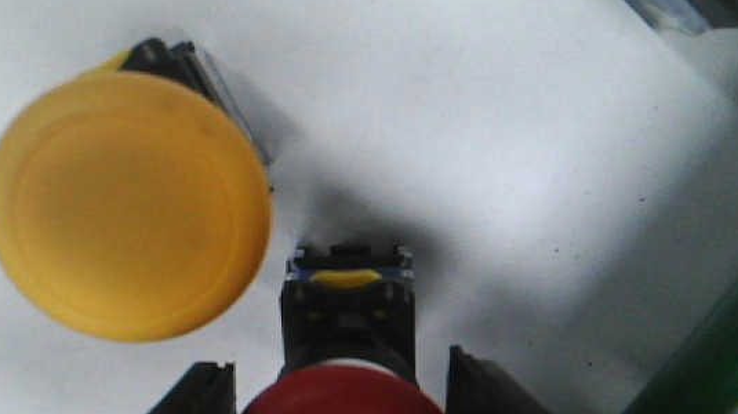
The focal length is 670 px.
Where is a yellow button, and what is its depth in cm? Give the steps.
Location: (127, 196)
Edge pixels: (128, 72), (128, 340)
Apparent span = 340 - 72 = 268 px
Physical span ≈ 3.8 cm
Distance = focal length * physical span / apparent span = 670 * 3.8 / 268 = 9.5 cm
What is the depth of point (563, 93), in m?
0.172
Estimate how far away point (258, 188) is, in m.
0.096
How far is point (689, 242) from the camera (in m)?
0.188
